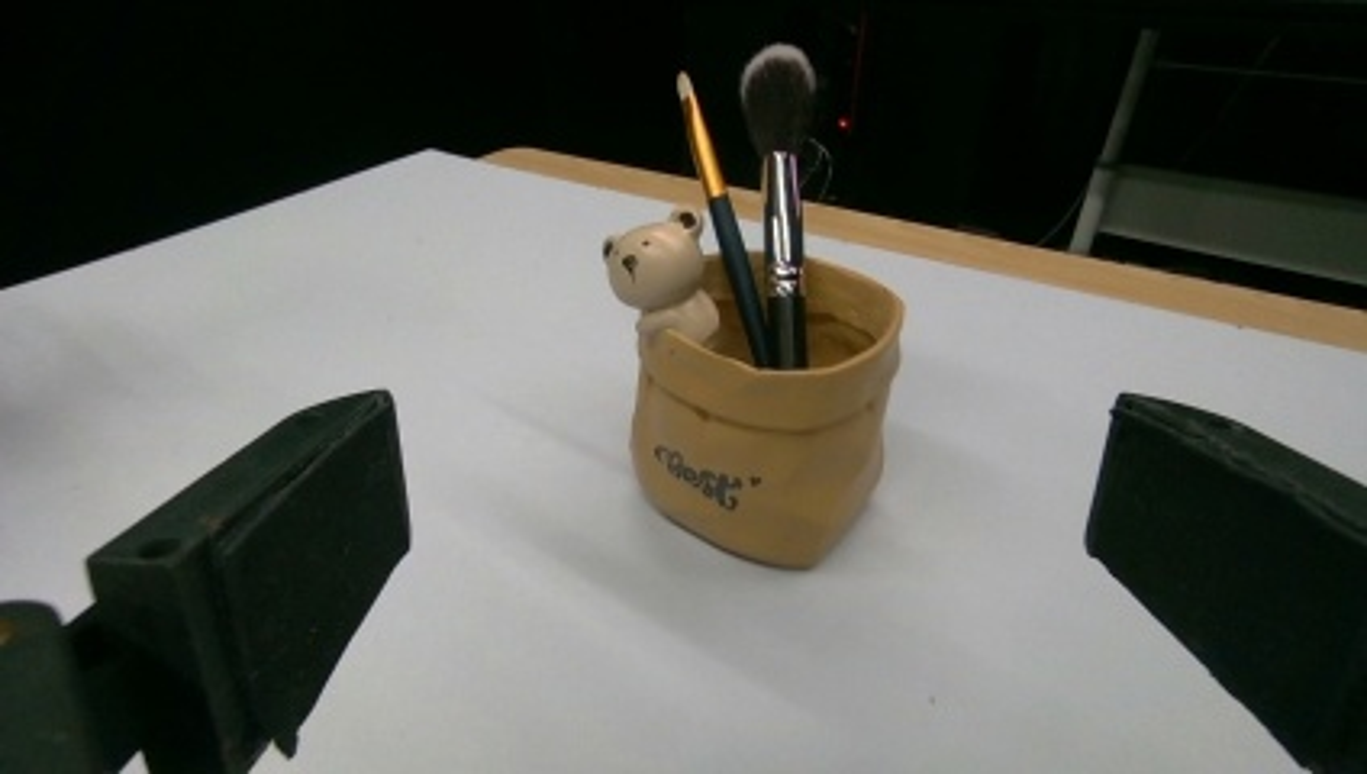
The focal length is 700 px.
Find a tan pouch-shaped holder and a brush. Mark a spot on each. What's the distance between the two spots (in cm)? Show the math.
Tan pouch-shaped holder: pixel (756, 443), depth ≈ 19.4 cm
Brush: pixel (775, 75), depth ≈ 22.3 cm
Gap in the image plane ≈ 11.5 cm
Depth gap = 22.3 - 19.4 = 2.9 cm
Total distance = √(gap in the image plane² + depth gap²) = √(11.5² + 2.9²) = 11.9 cm
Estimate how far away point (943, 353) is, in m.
0.33
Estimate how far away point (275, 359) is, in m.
0.34
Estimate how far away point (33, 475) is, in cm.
27.9
